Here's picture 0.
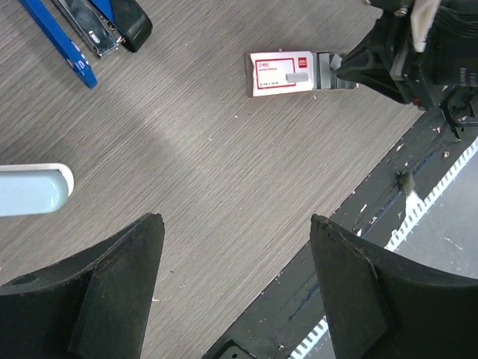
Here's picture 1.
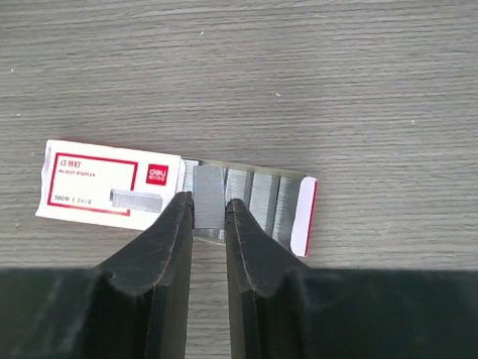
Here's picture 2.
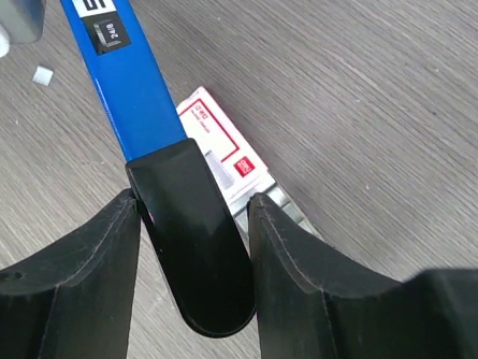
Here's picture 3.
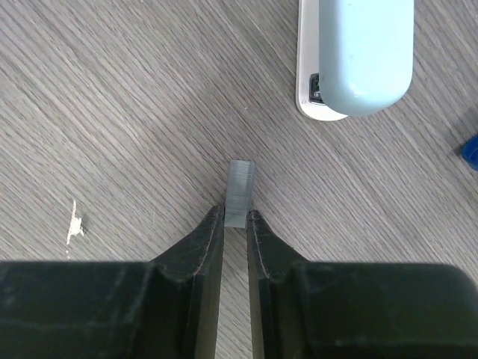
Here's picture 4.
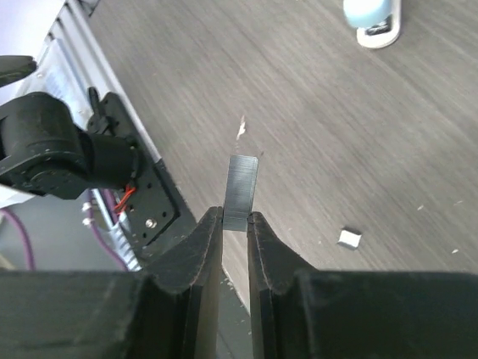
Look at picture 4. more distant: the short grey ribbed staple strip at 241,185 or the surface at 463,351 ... The short grey ribbed staple strip at 241,185.
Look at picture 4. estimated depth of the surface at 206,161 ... 342 millimetres.
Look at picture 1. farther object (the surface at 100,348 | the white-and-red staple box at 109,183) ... The white-and-red staple box at 109,183.
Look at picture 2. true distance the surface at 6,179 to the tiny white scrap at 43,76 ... 80 millimetres.
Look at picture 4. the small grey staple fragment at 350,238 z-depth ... 254 millimetres.
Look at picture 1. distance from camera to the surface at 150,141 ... 203 millimetres.
